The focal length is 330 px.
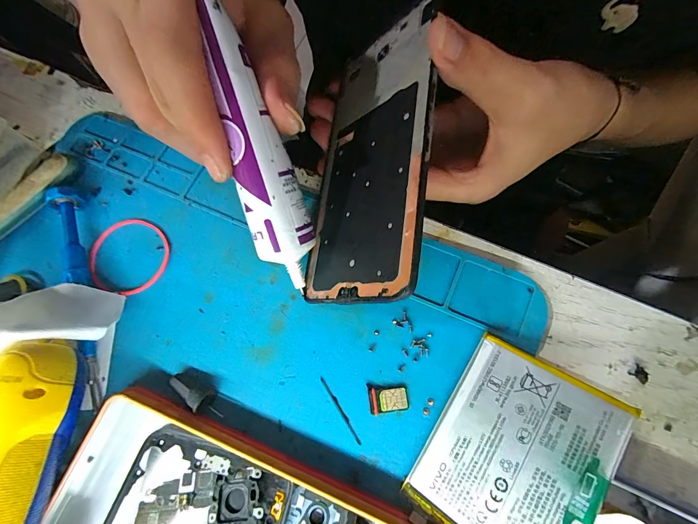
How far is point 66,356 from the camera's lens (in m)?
0.14

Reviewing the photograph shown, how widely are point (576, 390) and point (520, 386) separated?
0.02 m

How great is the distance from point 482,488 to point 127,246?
0.687 ft

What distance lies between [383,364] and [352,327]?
0.02m

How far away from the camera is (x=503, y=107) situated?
0.16m

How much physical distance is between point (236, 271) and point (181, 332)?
4.1cm

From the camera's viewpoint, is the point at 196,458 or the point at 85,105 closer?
the point at 196,458

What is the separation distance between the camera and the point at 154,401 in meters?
0.15

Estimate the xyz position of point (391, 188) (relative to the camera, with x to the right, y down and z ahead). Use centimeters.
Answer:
(1.8, -3.1, 13.9)

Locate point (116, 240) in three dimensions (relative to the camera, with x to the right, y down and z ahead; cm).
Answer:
(-13.0, -1.2, 18.4)

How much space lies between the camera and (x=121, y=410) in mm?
148

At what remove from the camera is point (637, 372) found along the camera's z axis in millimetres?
154

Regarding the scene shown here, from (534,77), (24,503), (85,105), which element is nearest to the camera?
(24,503)

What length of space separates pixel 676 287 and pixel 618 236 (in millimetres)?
183

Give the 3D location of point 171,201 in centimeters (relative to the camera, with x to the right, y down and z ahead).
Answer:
(-10.2, -3.5, 18.8)

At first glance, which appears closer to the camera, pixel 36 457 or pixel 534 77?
pixel 36 457

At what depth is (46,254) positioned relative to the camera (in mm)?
185

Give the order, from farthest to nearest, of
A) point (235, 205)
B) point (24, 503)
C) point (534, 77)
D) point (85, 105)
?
point (85, 105) > point (235, 205) > point (534, 77) > point (24, 503)

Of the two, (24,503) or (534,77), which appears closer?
(24,503)

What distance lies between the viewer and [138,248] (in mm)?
182

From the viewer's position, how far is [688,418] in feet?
0.49

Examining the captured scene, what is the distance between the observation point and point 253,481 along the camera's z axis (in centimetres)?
14.2

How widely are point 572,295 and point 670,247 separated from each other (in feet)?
2.59
